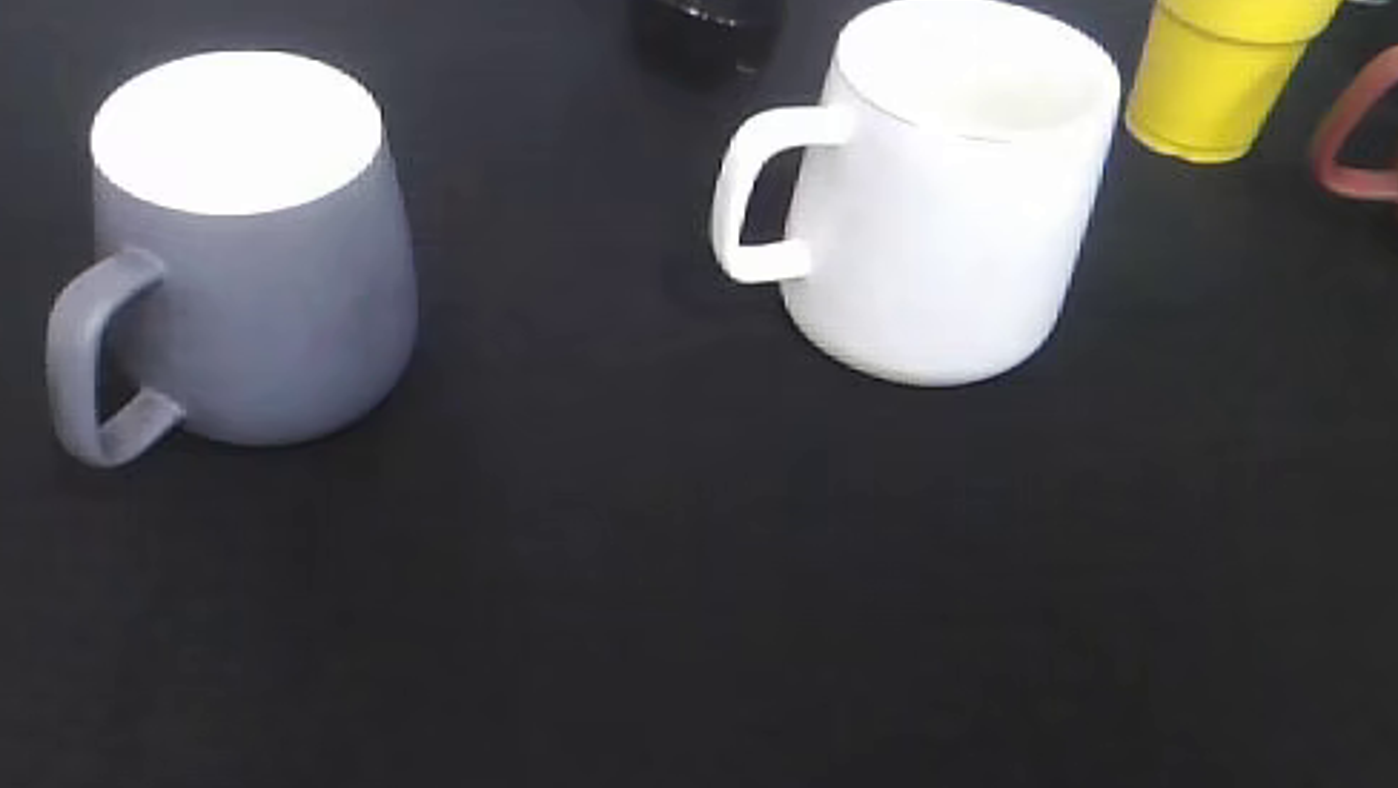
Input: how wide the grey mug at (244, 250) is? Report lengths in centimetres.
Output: 8.4 centimetres
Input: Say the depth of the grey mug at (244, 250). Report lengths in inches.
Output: 13.5 inches
